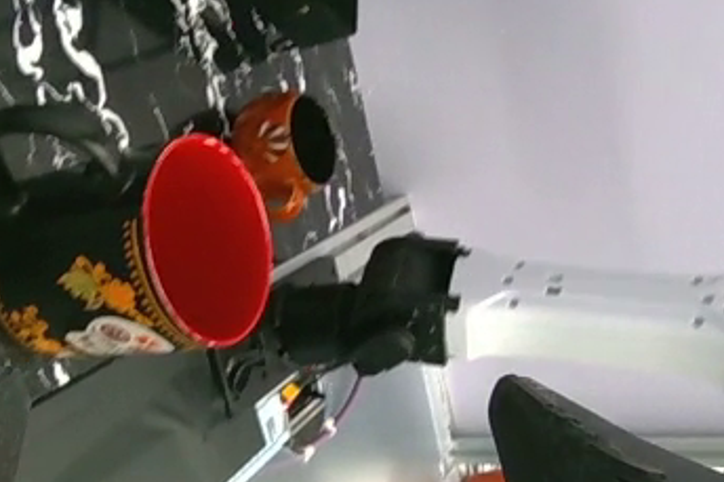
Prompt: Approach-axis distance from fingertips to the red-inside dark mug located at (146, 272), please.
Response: About 15.5 cm

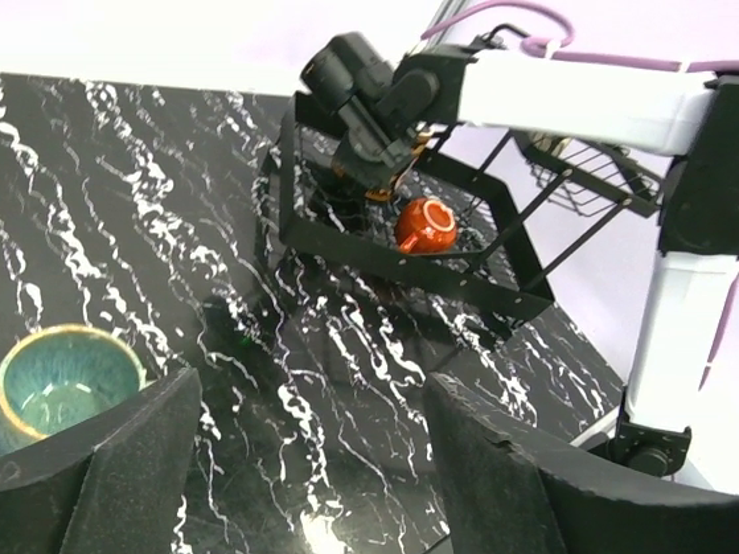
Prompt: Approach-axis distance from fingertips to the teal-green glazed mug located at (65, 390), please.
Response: About 14.2 cm

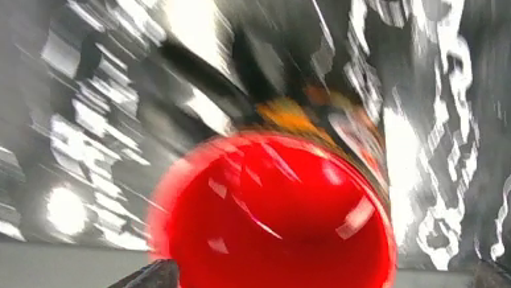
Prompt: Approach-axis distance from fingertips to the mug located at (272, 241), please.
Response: About 9.9 cm

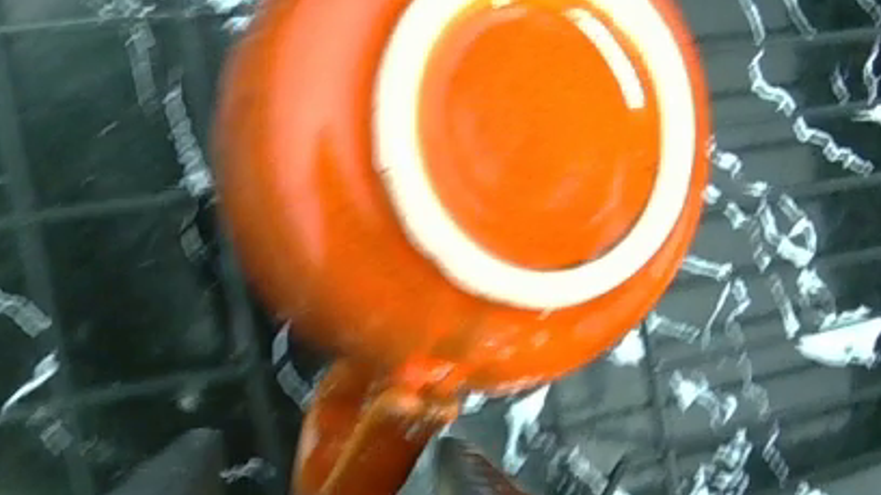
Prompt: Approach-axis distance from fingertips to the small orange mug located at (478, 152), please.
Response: About 1.6 cm

